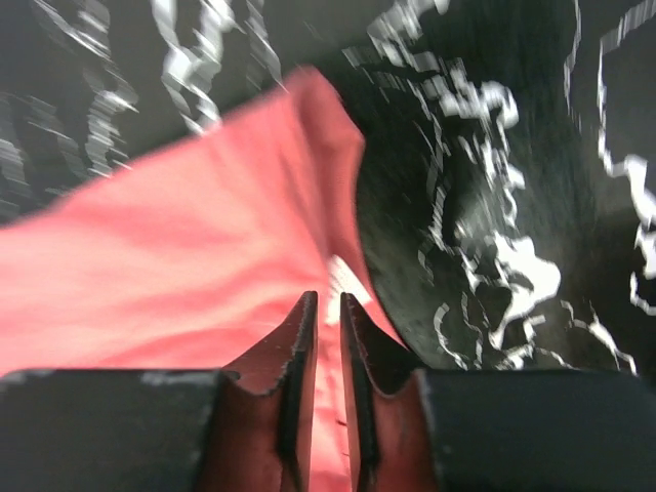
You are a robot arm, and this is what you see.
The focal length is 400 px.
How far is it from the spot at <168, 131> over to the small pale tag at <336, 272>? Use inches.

4.5 in

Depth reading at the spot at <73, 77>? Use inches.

8.4 in

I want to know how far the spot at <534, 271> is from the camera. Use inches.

7.3 in

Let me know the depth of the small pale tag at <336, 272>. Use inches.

8.1 in

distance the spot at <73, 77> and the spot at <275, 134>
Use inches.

4.8 in

